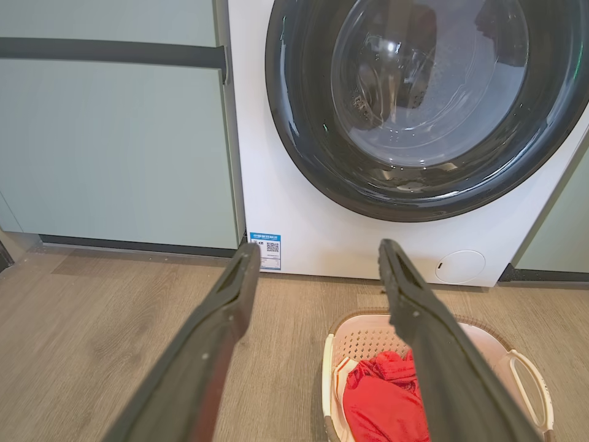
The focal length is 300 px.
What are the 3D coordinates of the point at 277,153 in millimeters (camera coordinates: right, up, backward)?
(-30, 119, -533)

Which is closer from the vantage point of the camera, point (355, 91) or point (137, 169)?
point (355, 91)

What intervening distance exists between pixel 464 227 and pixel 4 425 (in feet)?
2.868

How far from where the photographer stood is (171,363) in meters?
0.069

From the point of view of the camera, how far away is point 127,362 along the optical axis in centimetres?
59.0

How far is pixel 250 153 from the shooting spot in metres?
0.540

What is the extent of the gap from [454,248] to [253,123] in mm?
489

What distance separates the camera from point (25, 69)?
49.9cm

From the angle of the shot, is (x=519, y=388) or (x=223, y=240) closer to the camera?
(x=519, y=388)

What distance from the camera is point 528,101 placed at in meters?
0.414

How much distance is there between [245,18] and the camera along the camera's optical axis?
1.348 feet

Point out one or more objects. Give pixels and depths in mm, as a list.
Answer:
- basket (366, 337): 504 mm

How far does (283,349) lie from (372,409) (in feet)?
0.678

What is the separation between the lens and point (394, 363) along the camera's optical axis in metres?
0.500

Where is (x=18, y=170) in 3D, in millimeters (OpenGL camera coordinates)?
(-544, 100, -629)

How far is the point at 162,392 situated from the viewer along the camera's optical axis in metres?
0.064

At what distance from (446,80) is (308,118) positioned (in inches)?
8.93

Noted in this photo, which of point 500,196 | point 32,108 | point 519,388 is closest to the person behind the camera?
point 519,388
